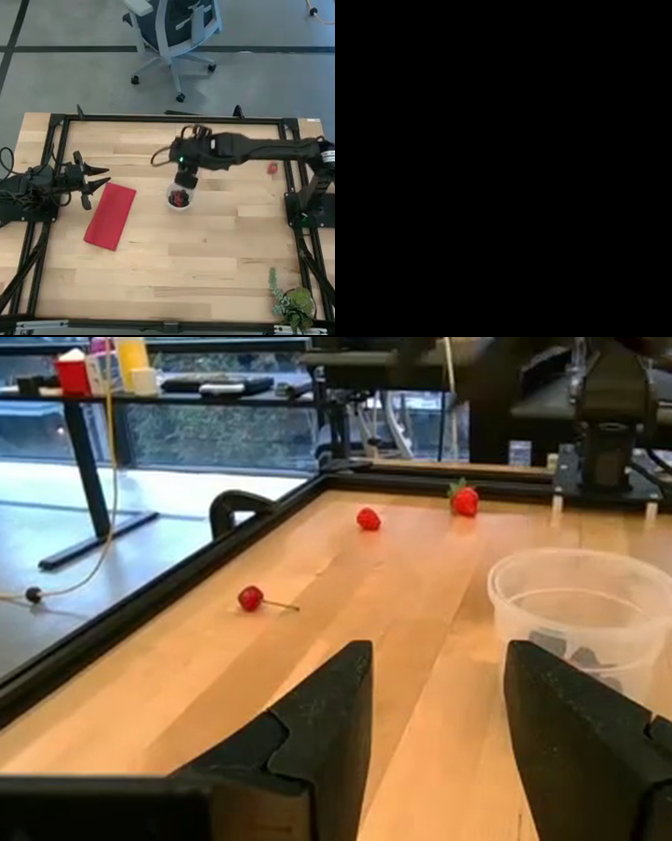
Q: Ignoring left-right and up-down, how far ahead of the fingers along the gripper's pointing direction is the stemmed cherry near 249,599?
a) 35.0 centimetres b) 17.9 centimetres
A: a
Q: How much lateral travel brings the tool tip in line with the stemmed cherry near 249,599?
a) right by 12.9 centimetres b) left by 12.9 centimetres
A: b
